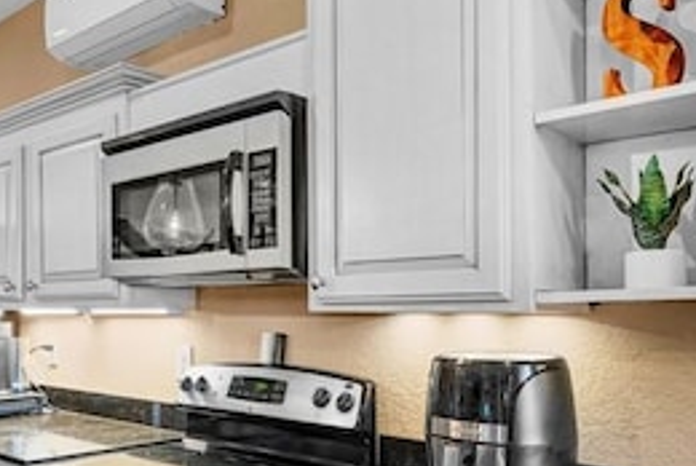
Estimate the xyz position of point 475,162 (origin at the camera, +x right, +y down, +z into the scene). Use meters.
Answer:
(0.24, -0.13, 1.66)

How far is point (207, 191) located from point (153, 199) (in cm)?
25

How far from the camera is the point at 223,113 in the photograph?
2109 mm

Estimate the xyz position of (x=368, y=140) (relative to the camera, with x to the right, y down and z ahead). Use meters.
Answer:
(0.03, -0.19, 1.82)

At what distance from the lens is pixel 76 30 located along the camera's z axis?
9.61 feet

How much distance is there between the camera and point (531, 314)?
5.92 ft

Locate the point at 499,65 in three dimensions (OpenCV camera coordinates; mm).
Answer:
(277, -308, 1654)

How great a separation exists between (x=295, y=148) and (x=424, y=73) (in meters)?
0.41

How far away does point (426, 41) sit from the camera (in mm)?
1749

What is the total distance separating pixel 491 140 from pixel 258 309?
43.0 inches

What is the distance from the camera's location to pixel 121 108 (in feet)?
8.45

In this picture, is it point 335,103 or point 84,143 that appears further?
point 84,143

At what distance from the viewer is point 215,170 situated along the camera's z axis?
84.6 inches

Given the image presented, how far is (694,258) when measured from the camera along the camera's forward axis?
168 centimetres

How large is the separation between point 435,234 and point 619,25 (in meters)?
0.52

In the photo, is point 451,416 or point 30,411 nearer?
point 451,416

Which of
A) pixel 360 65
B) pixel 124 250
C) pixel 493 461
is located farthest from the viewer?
pixel 124 250

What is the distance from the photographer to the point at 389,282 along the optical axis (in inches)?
69.3

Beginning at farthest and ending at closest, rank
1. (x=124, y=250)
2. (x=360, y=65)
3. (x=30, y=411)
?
(x=30, y=411)
(x=124, y=250)
(x=360, y=65)

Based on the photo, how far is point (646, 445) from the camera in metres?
1.69

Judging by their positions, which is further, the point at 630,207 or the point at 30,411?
the point at 30,411

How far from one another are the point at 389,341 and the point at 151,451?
2.71 ft

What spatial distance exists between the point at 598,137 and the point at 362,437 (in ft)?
2.94
